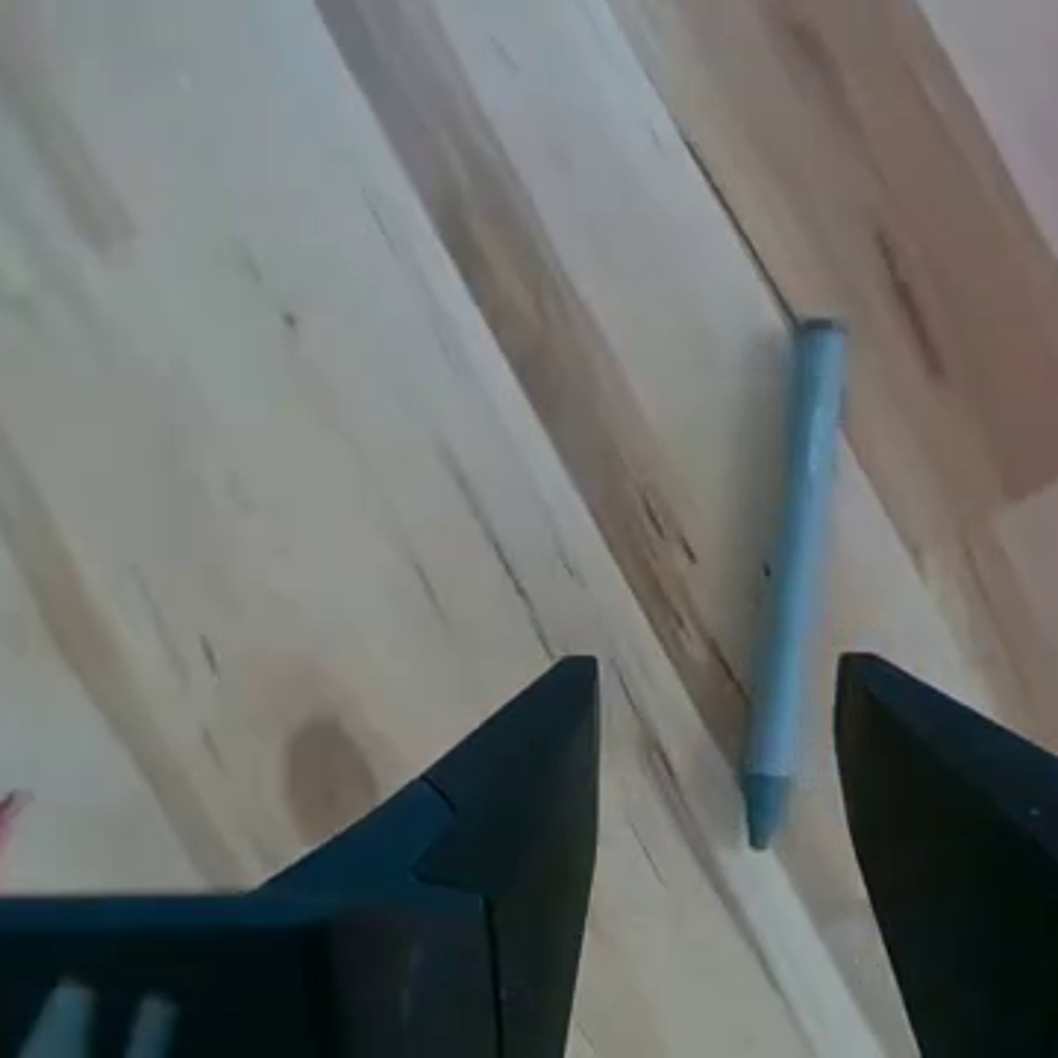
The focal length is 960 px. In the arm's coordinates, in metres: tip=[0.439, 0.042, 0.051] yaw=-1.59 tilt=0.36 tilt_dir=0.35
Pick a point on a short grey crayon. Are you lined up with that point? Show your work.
Short grey crayon: pixel (783, 574)
Spot straight below the gripper: (743, 634)
Error right in the picture: about 0.006 m
Error up in the picture: about 0.010 m
Picture right, in the arm's axes = (cos(yaw), sin(yaw)) = (cos(-1.59), sin(-1.59)) = (-0.019, -1.000)
Picture up, in the arm's axes = (-sin(yaw), cos(yaw)) = (1.000, -0.019)
Move = error right * picture right + error up * picture up = 0.006 * (-0.019, -1.000) + 0.010 * (1.000, -0.019) = (0.010, -0.006) m
New position = tip + move = (0.439, 0.042) + (0.010, -0.006) = (0.449, 0.036) m
Distance to move = sqrt(0.010^2 + (-0.006)^2) = 0.012 m
Lined up (within 0.02 m)? 0.012 < 0.02, so yes
